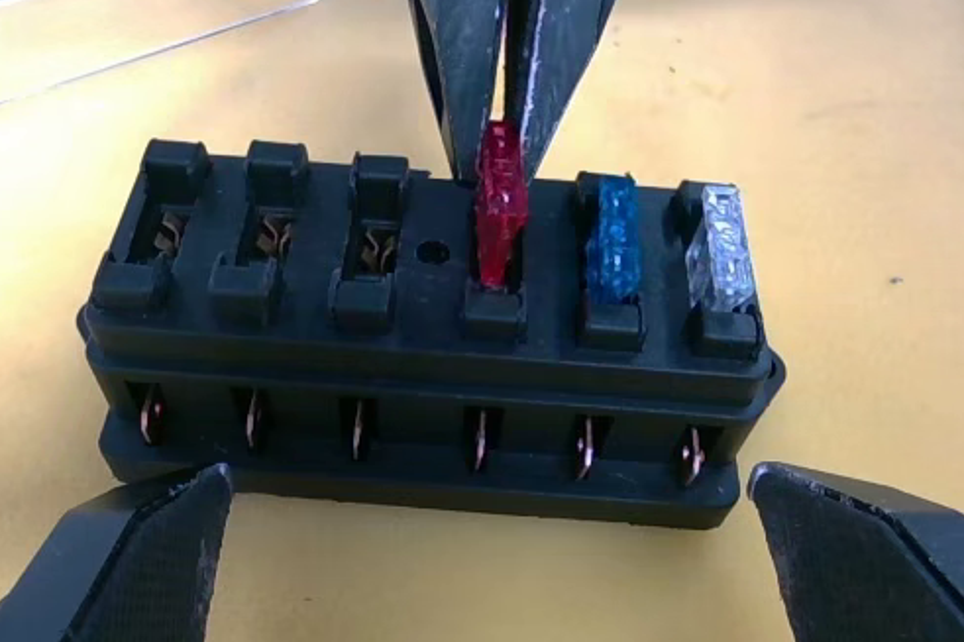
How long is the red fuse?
Around 2.1 centimetres.
